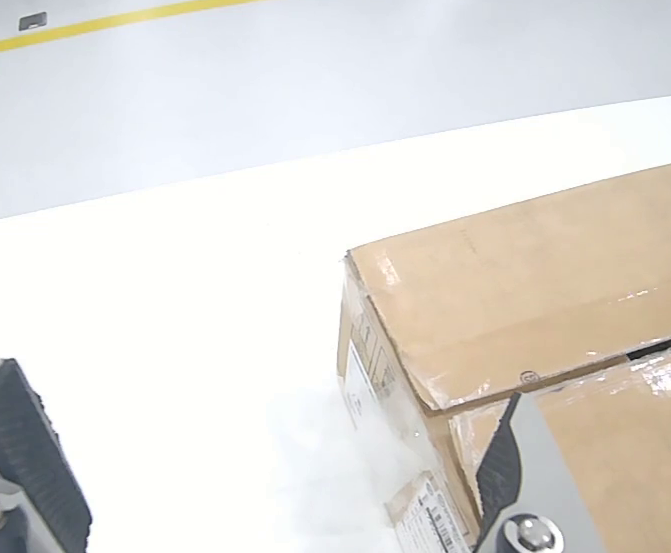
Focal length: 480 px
The depth at pixel (x=216, y=21) is 6.7 ft.
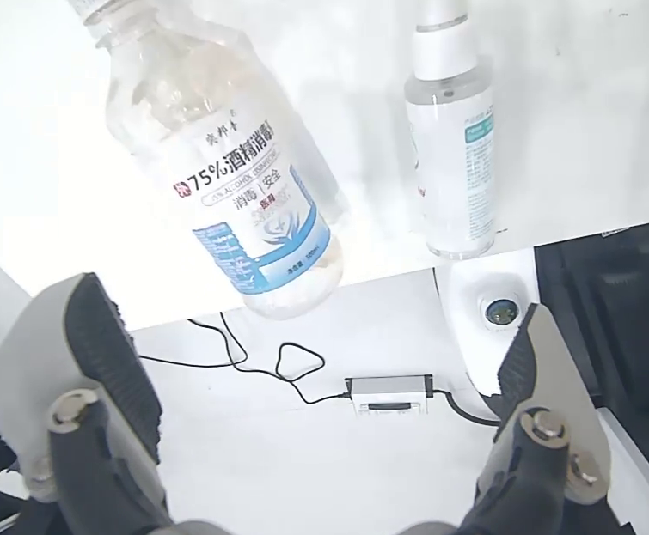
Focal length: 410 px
The depth at the small spray bottle at pixel (x=450, y=133) is 0.6 ft.
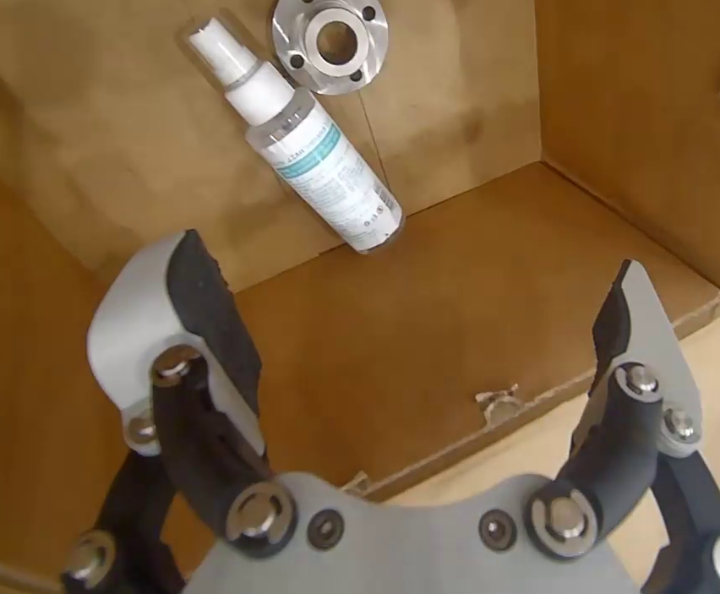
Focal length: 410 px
The depth at pixel (x=716, y=36) is 0.4 ft.
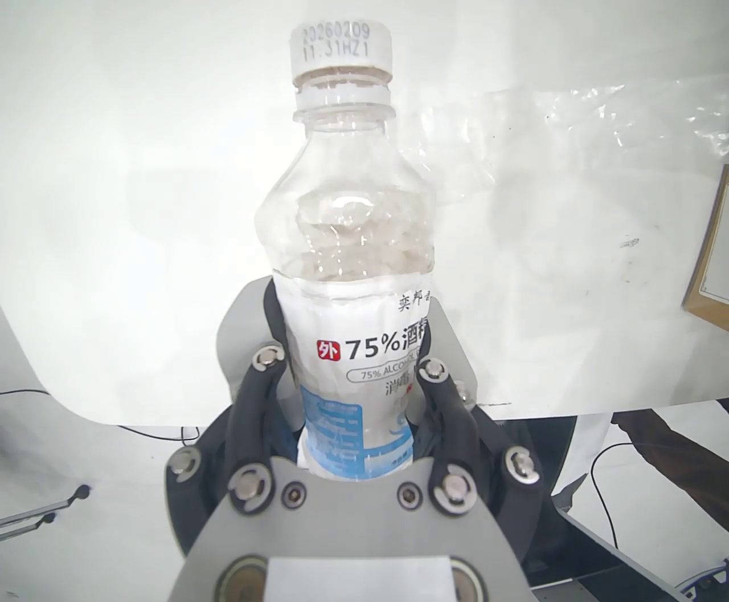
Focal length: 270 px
The depth at pixel (x=421, y=114) is 0.4 ft.
